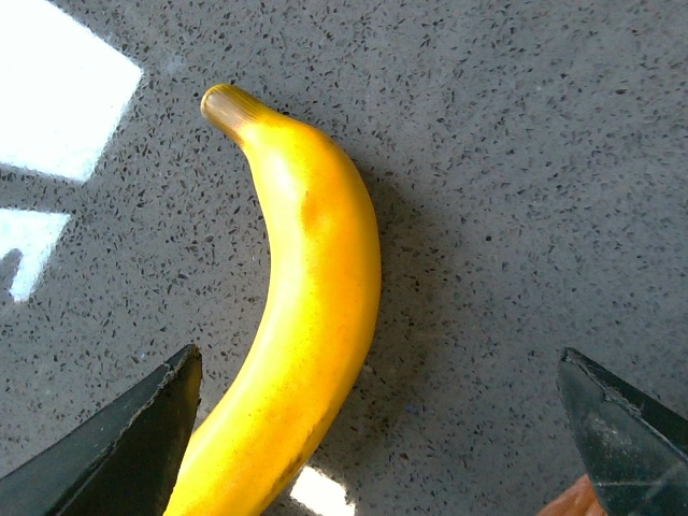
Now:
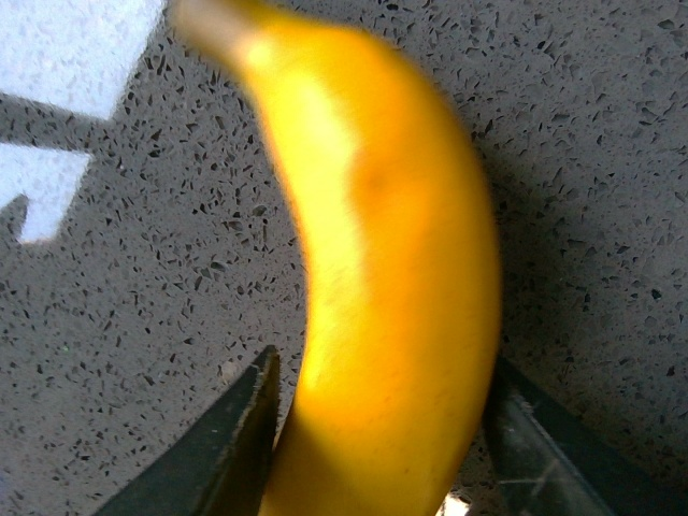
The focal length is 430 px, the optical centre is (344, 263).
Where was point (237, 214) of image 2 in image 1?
[194, 241]
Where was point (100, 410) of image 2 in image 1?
[99, 385]
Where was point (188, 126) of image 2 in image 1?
[162, 187]
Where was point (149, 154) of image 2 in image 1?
[137, 205]
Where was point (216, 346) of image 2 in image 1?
[182, 331]
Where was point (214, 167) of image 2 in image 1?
[179, 212]
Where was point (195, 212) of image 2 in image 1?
[167, 241]
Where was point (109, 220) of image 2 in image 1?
[109, 250]
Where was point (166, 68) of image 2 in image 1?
[148, 152]
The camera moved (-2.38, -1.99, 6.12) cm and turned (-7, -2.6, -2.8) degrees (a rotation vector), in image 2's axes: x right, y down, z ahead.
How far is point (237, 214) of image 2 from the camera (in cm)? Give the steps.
Same point in image 1: (194, 241)
Lens distortion: small
Corrected for the turn = (194, 241) rotated by (7, 2.6, 2.8) degrees = (216, 182)
Parallax in y = 182 - 214 = -32 px
Pixels from centre = 182 - 263 = -81 px
Depth = (focal length * move down - pixels from centre * move ahead) / parallax = (430 * (-1.99) - (-81) * 6.12) / (-32) = (-855.7 - (-495.72)) / (-32) = -359.98 / (-32) = 11.2 cm
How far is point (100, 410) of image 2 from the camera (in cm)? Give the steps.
Same point in image 1: (99, 385)
Lens distortion: small
Corrected for the turn = (99, 385) rotated by (7, 2.6, 2.8) degrees = (126, 317)
Parallax in y = 317 - 410 = -93 px
Pixels from centre = 317 - 263 = 54 px
Depth = (focal length * move down - pixels from centre * move ahead) / parallax = (430 * (-1.99) - 54 * 6.12) / (-93) = (-855.7 - 330.48) / (-93) = -1186.18 / (-93) = 12.8 cm
